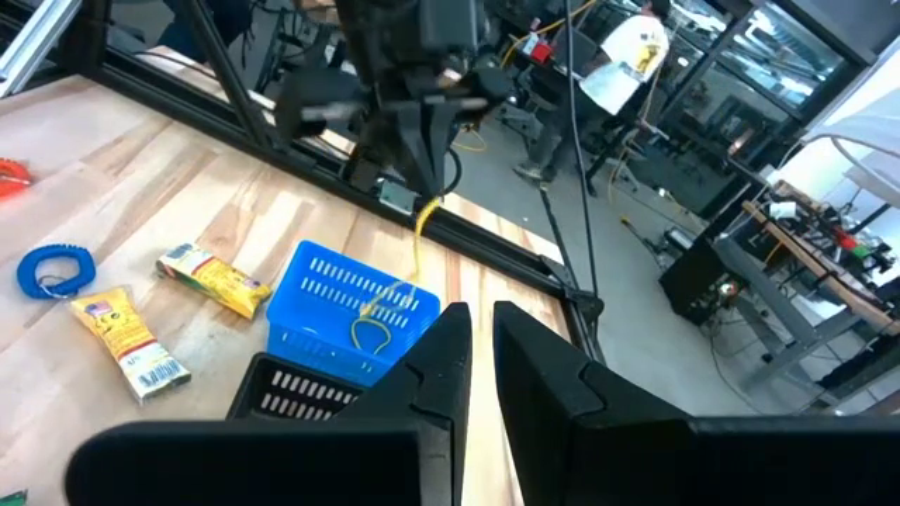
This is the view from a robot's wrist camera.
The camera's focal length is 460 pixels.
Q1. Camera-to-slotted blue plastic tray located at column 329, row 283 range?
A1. Roughly 46.2 cm

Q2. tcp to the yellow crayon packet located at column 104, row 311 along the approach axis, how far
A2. Roughly 19.4 cm

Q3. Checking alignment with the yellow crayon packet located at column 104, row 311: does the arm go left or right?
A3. Left

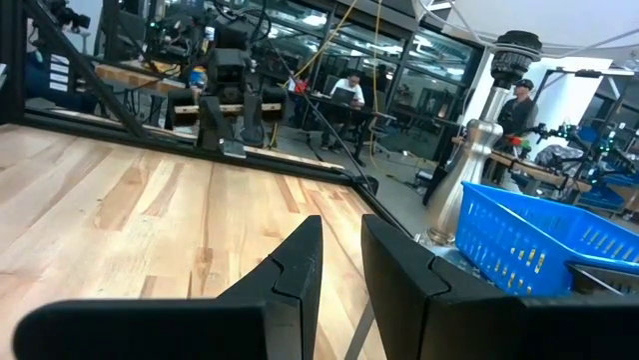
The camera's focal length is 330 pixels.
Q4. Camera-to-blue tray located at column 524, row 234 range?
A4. Roughly 21.8 cm

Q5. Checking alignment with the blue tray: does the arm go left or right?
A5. Right

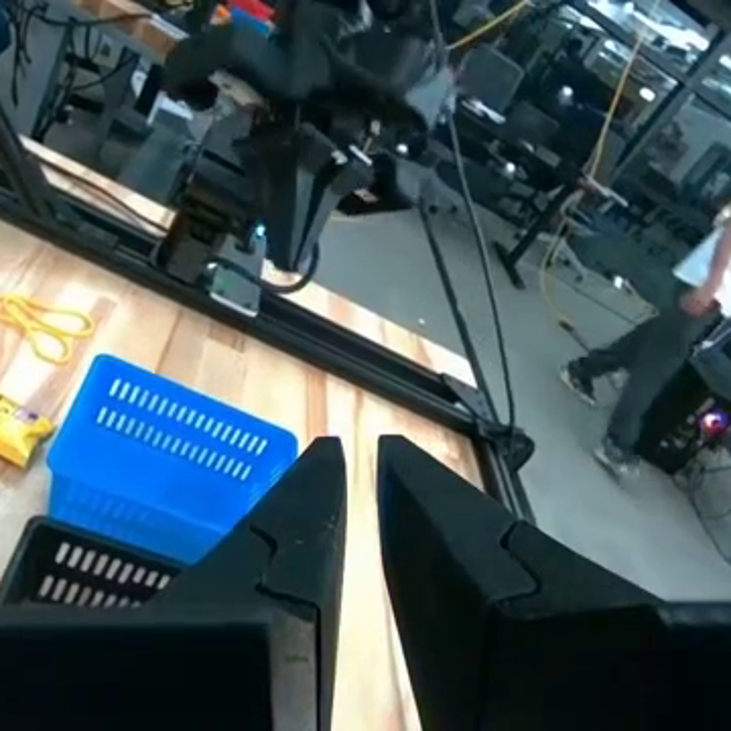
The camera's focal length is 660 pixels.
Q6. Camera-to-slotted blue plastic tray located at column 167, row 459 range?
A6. Roughly 47.5 cm

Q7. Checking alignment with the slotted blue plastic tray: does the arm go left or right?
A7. Left

